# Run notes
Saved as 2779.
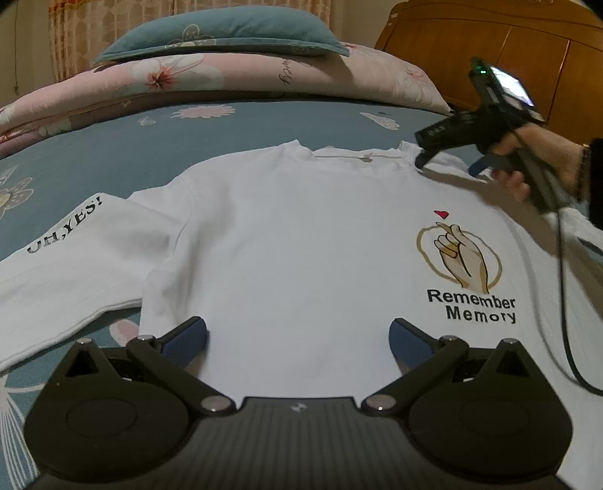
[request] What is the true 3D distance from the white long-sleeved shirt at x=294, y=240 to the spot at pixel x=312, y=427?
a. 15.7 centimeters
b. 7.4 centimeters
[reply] a.
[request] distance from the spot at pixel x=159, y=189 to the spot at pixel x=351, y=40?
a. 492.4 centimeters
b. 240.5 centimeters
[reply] b.
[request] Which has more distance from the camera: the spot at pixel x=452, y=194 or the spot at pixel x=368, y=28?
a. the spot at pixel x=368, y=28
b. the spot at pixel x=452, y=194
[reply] a.
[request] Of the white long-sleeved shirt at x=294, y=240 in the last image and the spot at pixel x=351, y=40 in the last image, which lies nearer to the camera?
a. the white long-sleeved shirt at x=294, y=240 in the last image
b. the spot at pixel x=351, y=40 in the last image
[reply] a.
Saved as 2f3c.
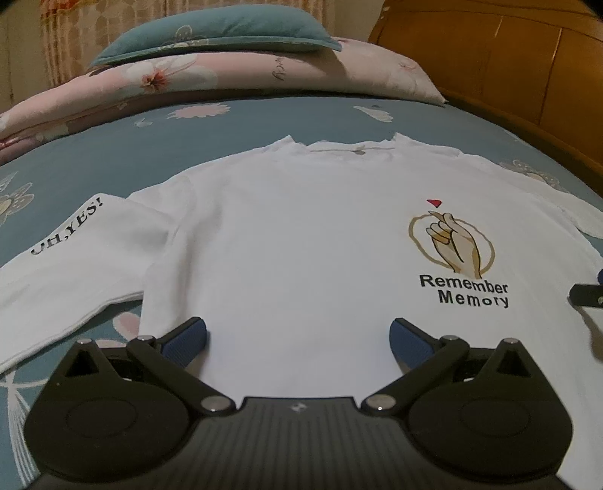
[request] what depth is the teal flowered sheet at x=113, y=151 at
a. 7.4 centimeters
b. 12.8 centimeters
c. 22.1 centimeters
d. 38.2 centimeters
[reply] d.
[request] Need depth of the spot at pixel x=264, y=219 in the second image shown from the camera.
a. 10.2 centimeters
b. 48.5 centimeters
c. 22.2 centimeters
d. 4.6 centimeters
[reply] c.
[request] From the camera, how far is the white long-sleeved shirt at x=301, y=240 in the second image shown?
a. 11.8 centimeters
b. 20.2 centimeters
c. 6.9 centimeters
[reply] b.
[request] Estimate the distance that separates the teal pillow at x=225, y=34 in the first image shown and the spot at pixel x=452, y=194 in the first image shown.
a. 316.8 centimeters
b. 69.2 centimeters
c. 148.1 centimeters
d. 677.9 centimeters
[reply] b.
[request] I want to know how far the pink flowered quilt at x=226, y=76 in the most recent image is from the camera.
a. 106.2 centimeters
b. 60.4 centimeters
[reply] b.
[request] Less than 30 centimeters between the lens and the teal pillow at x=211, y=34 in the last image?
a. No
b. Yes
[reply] a.
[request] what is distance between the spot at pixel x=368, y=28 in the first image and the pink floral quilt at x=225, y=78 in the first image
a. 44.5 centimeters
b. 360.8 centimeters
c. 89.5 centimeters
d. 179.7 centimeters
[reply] d.
